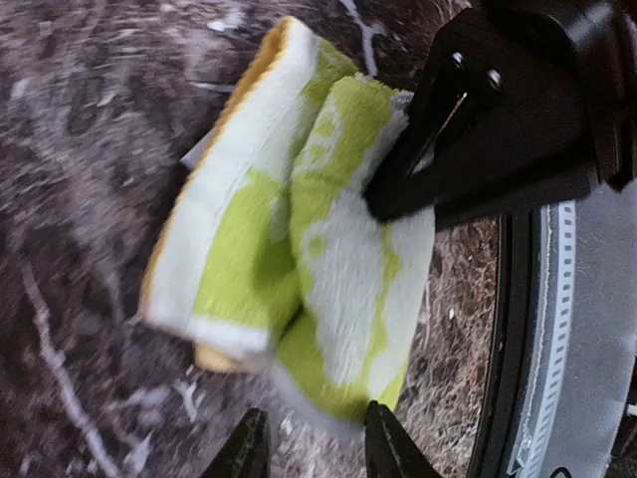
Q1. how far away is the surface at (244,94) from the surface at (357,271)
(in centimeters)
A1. ~7.2 cm.

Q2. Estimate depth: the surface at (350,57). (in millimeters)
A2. ~151 mm.

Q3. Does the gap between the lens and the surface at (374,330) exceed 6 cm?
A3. Yes.

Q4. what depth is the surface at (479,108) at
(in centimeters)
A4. ~11.3 cm.

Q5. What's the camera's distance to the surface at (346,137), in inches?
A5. ~4.3 in.

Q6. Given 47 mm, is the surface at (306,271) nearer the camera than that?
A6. No.

